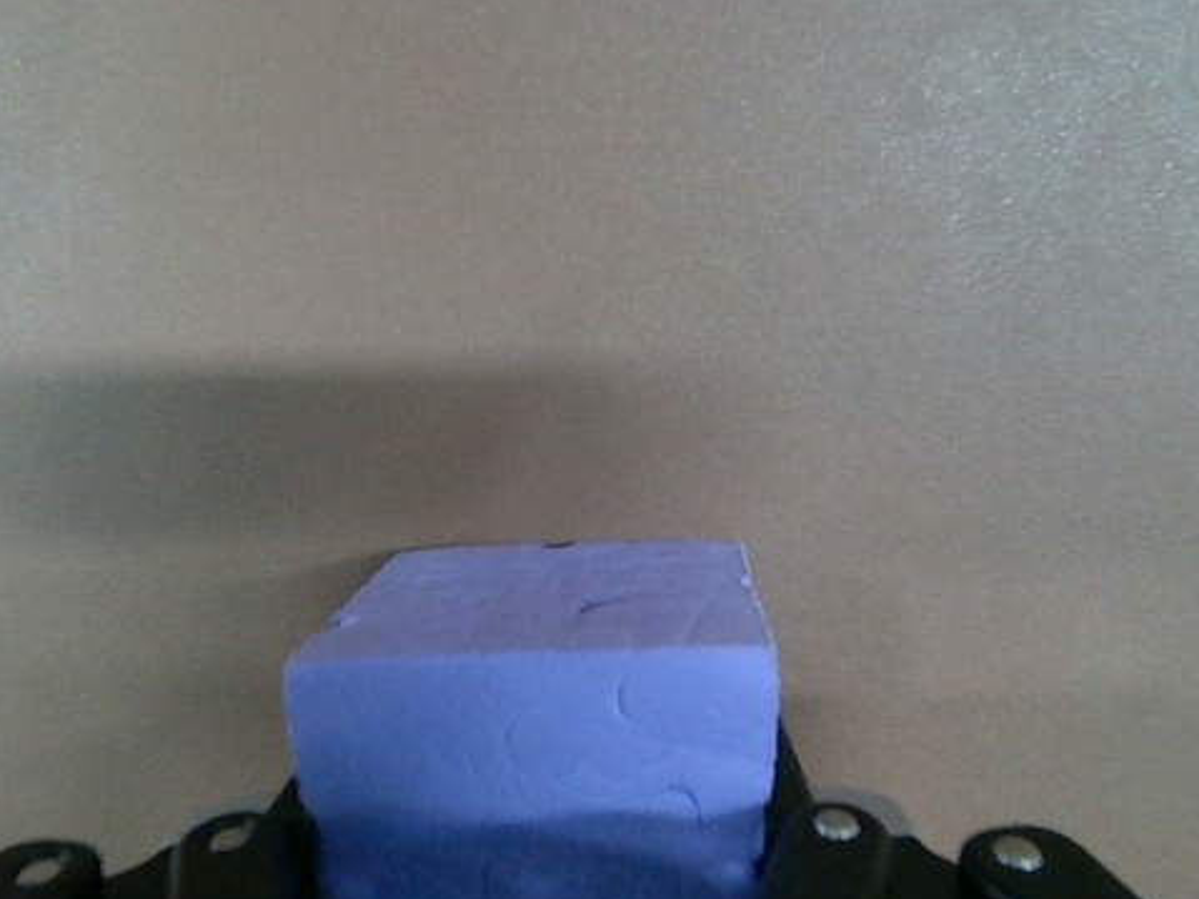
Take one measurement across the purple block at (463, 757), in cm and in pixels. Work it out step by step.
Real span ≈ 5.8 cm
Endpoints: (296, 757), (774, 757)
Span in the image = 774 - 296 = 478 px
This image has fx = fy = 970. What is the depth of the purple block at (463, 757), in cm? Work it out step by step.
Depth = focal length * real span / span in the image = 970 * 5.8 / 478 = 11.8 cm
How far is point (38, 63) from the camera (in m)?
0.174
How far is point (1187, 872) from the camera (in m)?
0.174
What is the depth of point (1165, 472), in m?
0.167
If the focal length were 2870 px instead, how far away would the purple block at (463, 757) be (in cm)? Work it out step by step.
Depth = focal length * real span / span in the image = 2870 * 5.8 / 478 = 34.8 cm
